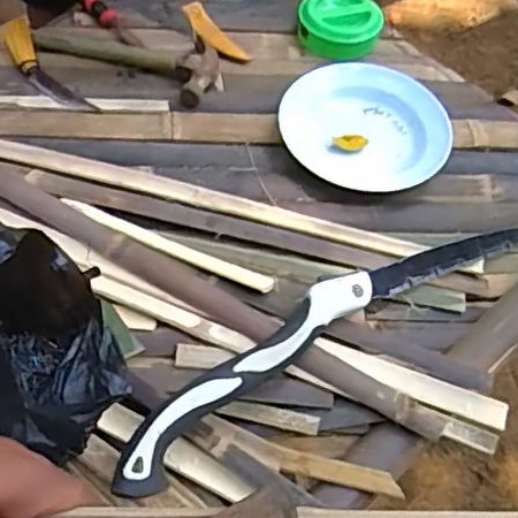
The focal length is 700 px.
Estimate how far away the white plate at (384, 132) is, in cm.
92.1
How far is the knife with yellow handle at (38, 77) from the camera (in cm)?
93.2
